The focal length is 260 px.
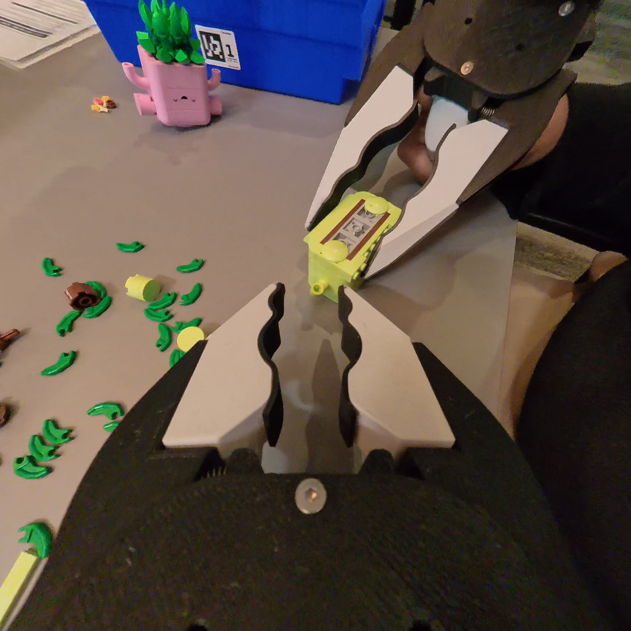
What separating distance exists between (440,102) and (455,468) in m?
0.195

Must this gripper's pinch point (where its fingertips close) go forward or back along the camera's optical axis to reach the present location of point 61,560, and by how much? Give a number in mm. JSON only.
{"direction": "back", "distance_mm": 108}

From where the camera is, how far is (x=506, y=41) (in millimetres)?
129

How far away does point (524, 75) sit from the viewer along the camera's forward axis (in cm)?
12.7

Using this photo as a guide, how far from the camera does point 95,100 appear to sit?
0.881 ft

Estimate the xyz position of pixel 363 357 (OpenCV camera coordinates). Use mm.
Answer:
(16, 14, 88)

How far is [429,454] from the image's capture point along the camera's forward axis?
6.2 centimetres

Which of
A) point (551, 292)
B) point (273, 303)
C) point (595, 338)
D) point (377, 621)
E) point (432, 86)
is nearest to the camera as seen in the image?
point (377, 621)

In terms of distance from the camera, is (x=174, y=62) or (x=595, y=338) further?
(x=174, y=62)

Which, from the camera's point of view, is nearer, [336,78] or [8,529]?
[8,529]

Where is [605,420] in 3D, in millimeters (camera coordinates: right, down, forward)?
(151, 55, 138)

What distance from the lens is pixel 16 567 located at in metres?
0.120

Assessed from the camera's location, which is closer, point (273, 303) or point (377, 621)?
point (377, 621)

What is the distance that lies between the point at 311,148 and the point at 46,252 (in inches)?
9.33

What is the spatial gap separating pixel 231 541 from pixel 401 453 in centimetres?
4.0

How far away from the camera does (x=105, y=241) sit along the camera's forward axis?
0.203 meters

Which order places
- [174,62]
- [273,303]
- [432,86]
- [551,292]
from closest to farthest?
[273,303], [432,86], [174,62], [551,292]

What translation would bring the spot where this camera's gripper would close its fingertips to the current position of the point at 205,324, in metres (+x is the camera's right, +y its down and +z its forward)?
(-0.074, 0.020, 0.026)

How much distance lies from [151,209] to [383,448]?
9.72 inches

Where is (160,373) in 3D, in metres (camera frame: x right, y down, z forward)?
(-0.096, 0.036, 0.163)

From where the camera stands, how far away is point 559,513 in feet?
0.440

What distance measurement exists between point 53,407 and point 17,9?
22.01 inches

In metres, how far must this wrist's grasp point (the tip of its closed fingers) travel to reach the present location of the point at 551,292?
0.250

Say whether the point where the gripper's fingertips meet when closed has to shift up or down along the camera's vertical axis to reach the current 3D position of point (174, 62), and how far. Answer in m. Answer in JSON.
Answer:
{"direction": "up", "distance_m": 0.193}

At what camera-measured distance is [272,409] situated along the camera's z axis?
0.072 meters

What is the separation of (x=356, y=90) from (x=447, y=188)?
0.254 metres

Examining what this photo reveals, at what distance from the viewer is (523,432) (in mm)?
166
